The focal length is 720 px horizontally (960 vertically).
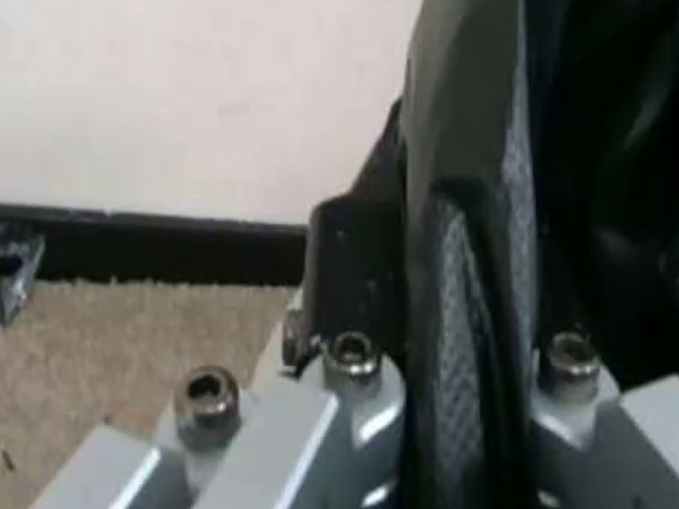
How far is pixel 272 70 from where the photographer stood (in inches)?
22.57

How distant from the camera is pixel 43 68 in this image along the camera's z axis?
53.7 centimetres

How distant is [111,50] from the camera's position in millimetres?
539

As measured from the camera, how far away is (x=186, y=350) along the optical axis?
2.046 ft

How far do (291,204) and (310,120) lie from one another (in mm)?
71

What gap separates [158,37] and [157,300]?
0.615 feet

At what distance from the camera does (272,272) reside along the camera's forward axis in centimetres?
68.0

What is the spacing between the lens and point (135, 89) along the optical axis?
560 millimetres

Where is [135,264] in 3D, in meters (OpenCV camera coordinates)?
(-0.179, 0.006, 0.643)

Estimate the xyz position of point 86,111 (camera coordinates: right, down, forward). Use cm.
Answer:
(-19.6, -8.4, 56.4)

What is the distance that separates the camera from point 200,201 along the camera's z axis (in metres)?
0.632

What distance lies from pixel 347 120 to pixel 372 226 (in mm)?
490

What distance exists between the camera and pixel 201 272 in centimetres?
66.4

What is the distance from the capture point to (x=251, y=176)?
0.627 meters

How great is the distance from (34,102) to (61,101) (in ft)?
0.063

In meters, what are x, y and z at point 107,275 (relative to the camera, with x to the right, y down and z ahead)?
(-0.203, 0.013, 0.641)
